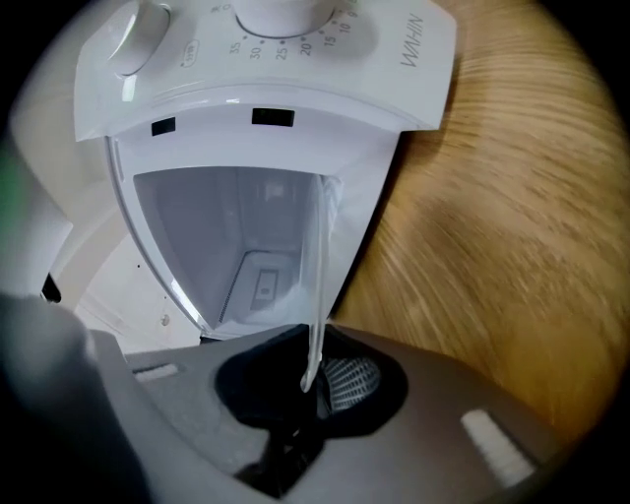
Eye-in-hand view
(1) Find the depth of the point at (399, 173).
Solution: The point at (399, 173) appears at a camera distance of 0.094 m.
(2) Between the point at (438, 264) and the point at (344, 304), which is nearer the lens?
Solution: Comparing how far the point at (344, 304) and the point at (438, 264) are from the camera, the nearer is the point at (438, 264).
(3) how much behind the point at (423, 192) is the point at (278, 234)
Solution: Seen from the camera, the point at (278, 234) lies further off than the point at (423, 192) by about 0.328 m.
